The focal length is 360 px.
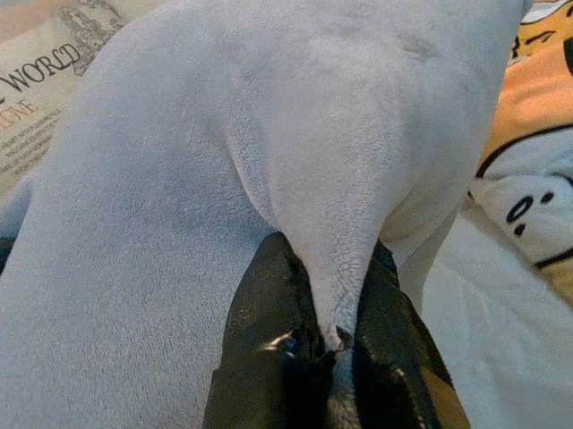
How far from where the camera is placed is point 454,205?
0.393 ft

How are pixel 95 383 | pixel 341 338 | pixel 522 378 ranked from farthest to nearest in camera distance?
1. pixel 522 378
2. pixel 95 383
3. pixel 341 338

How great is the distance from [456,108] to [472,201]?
9.73 inches

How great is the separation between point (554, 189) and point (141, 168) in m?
0.28

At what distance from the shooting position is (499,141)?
0.30 meters

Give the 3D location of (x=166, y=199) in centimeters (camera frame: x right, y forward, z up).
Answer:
(-3.4, 10.4, 0.3)

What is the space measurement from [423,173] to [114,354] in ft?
0.28

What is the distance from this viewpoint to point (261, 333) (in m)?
0.06

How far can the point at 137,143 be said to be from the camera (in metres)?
0.11

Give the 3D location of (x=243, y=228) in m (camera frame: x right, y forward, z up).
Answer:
(-0.011, 0.097, -0.004)

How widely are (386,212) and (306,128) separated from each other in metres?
0.03

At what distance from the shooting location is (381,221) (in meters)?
0.07

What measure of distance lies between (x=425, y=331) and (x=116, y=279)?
0.08m

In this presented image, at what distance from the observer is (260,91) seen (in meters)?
0.10

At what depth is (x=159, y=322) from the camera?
0.296ft

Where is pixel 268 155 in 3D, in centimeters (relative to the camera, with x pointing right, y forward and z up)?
(-0.4, 9.1, 1.4)

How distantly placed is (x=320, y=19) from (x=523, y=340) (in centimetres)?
23.0

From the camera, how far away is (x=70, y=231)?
107 millimetres

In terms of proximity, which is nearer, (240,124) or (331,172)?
(331,172)

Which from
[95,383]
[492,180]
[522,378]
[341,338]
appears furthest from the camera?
[492,180]

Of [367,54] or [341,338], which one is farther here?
[367,54]

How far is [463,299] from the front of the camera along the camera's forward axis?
10.39 inches

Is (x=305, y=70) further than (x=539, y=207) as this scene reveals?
No
